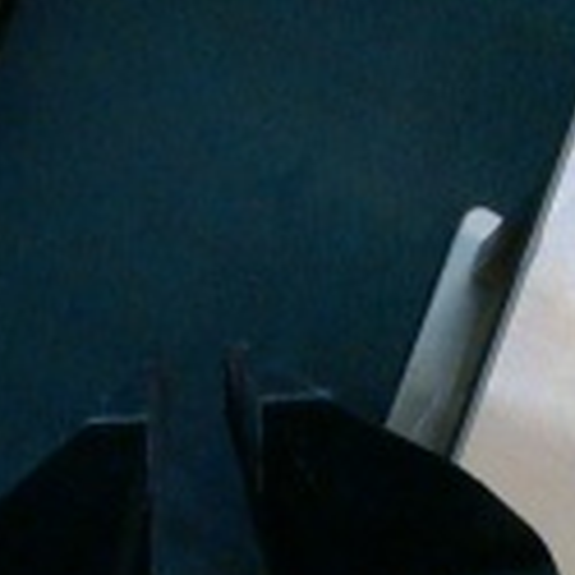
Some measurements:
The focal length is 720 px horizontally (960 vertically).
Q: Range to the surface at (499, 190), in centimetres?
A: Approximately 29.1 centimetres.
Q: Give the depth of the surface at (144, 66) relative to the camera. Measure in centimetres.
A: Estimated at 30.1 centimetres.
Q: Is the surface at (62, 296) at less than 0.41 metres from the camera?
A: Yes
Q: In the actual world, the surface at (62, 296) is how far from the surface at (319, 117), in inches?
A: About 4.7 inches, straight-line.
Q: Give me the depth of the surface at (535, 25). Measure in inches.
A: Somewhere near 11.8 inches.
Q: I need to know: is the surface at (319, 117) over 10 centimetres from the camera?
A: Yes
